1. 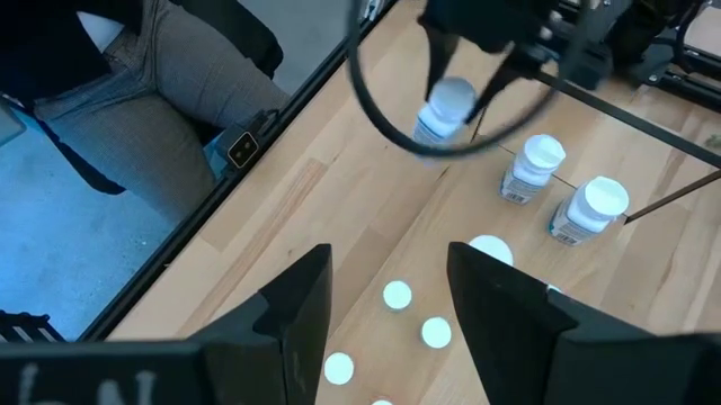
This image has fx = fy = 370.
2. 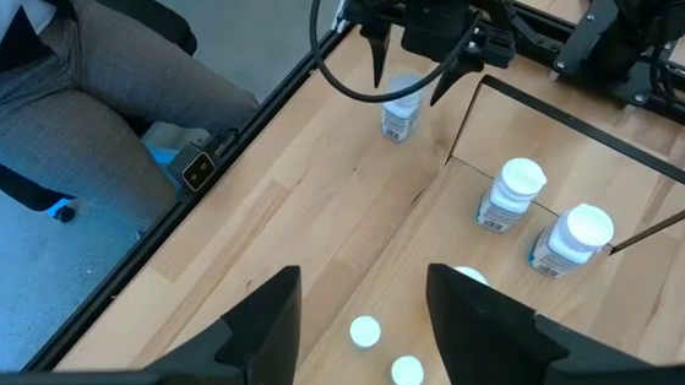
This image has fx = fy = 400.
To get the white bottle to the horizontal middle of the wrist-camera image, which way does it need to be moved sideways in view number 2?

left

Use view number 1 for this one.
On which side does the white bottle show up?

right

